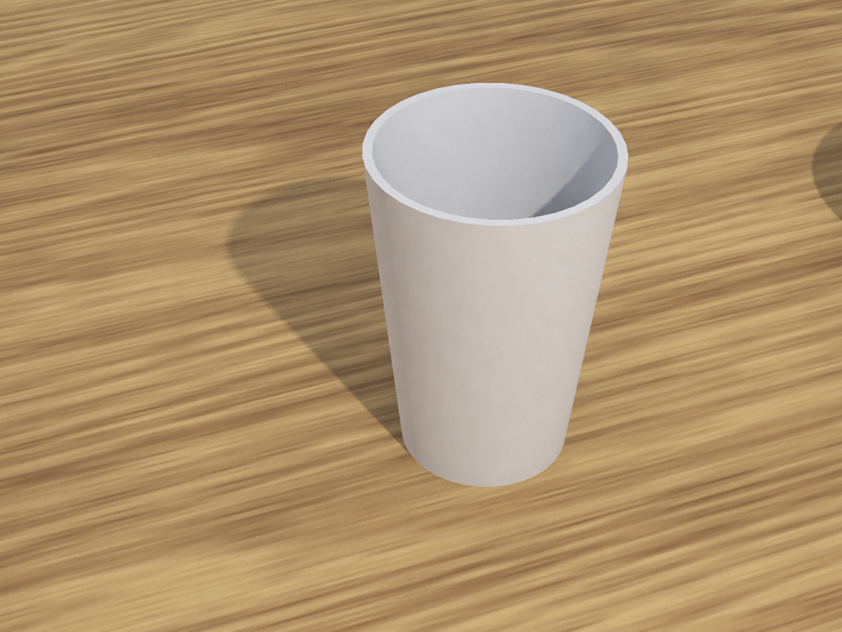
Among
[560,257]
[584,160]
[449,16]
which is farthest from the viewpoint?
[449,16]

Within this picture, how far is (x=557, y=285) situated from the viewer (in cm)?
49.2

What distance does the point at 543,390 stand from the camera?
524 millimetres

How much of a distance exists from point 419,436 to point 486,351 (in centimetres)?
5.5

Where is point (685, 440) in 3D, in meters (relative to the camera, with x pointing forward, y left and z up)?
(0.569, -0.092, -0.043)

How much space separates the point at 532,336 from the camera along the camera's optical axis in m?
0.504

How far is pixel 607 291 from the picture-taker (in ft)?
2.086

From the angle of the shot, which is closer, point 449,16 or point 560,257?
point 560,257

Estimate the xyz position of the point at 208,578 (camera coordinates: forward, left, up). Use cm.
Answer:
(51.7, 6.7, -8.3)

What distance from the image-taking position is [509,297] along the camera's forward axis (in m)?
0.490

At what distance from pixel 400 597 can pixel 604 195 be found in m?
0.140

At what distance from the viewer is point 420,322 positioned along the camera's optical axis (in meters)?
0.508

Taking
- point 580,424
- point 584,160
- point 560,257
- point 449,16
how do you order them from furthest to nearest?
1. point 449,16
2. point 580,424
3. point 584,160
4. point 560,257

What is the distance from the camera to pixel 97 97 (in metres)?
0.749

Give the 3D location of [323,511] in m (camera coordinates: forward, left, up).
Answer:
(0.540, 0.032, -0.064)

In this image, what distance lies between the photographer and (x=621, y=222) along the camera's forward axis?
0.673 metres

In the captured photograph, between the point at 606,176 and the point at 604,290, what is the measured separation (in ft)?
0.419

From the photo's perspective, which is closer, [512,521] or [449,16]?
[512,521]

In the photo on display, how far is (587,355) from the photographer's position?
605 millimetres

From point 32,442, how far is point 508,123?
0.645ft

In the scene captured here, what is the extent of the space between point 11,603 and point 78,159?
255mm

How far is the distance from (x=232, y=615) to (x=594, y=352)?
177 mm

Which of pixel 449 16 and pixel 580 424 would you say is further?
pixel 449 16
